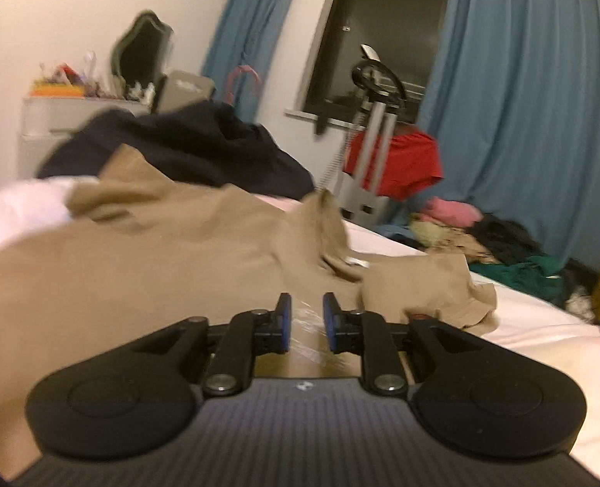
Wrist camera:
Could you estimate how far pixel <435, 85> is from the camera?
About 1058 millimetres
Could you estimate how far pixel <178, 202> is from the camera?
About 347 millimetres
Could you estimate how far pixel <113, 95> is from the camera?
About 1075 millimetres
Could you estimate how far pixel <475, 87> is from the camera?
About 990 millimetres
